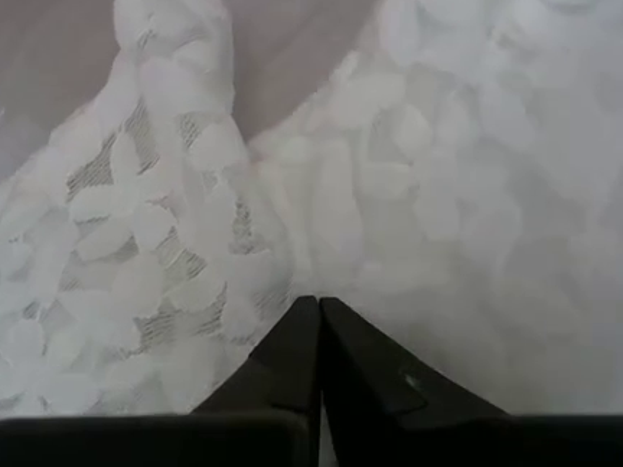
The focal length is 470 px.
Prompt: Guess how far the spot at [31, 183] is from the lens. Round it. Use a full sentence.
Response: The estimated depth of the spot at [31, 183] from the camera is 5 inches.

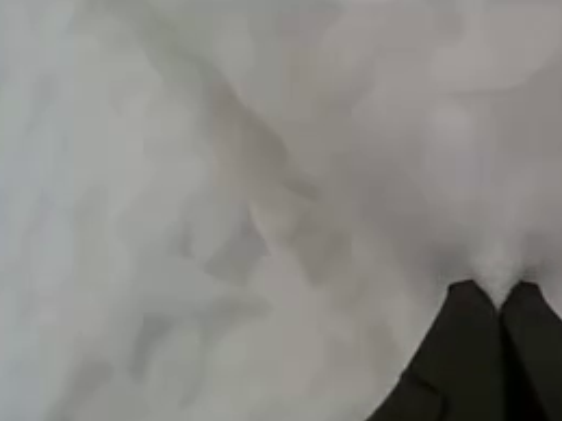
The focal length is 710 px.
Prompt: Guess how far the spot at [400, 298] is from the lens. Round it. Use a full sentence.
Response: The estimated depth of the spot at [400, 298] from the camera is 7 inches.

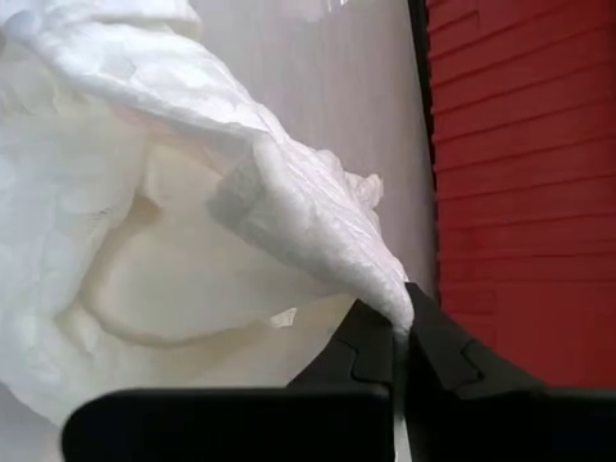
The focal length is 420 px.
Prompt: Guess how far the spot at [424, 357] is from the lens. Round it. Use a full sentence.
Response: The estimated depth of the spot at [424, 357] from the camera is 3 inches.

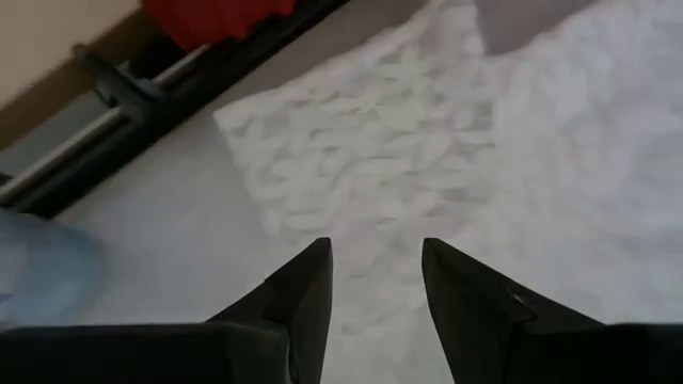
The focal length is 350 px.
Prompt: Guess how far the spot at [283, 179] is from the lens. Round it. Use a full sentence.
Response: The estimated depth of the spot at [283, 179] from the camera is 8 inches.

